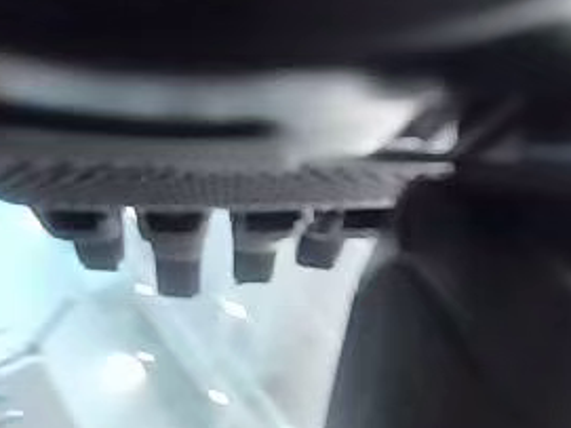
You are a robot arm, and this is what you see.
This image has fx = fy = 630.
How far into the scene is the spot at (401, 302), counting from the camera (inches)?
around 2.4 inches
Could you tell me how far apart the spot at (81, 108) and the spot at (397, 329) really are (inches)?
around 1.4 inches
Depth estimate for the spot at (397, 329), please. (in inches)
around 2.4 inches
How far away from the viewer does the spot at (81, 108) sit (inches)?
around 2.2 inches
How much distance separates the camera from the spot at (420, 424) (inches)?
around 2.3 inches
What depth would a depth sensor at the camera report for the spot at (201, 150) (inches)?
around 2.5 inches
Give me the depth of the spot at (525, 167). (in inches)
around 2.2 inches
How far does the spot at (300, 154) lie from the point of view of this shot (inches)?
around 2.5 inches
